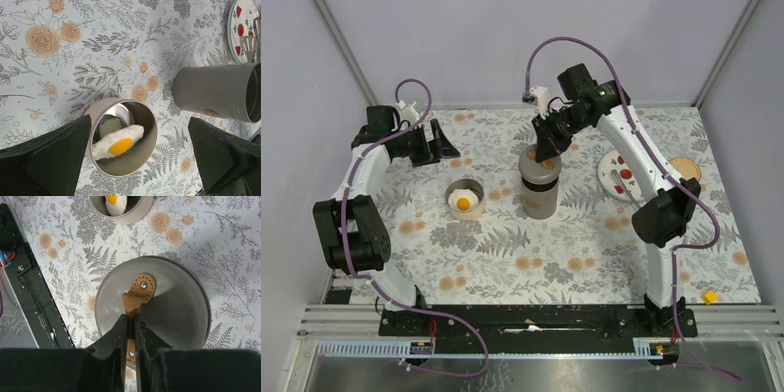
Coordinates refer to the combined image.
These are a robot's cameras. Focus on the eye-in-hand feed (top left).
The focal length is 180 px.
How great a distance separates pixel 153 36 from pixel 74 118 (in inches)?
8.47

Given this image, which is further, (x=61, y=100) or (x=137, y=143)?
(x=137, y=143)

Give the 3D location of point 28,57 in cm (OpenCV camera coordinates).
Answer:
(-13.4, -5.4, 24.0)

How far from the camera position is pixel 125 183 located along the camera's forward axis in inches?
13.50

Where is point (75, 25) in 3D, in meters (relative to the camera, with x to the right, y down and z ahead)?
(-0.081, -0.109, 0.269)

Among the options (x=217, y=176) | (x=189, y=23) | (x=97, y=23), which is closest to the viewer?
(x=217, y=176)

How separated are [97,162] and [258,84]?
31.6 cm

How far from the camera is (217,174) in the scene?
3.64 inches

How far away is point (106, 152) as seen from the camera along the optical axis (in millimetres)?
272

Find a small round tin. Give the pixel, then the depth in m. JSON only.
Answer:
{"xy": [148, 135], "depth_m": 0.299}

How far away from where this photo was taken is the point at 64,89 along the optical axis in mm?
268

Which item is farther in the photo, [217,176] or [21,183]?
[217,176]

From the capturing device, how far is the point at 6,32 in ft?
0.742

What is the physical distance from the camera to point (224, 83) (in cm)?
29.1

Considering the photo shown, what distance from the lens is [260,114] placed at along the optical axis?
30.7cm

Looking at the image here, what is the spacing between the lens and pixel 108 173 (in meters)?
0.251

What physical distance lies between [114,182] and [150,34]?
293mm

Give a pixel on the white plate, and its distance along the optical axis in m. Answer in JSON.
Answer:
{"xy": [232, 25], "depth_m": 0.487}

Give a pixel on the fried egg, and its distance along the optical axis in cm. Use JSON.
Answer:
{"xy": [118, 142], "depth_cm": 26.5}

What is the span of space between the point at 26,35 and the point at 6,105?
0.305 feet
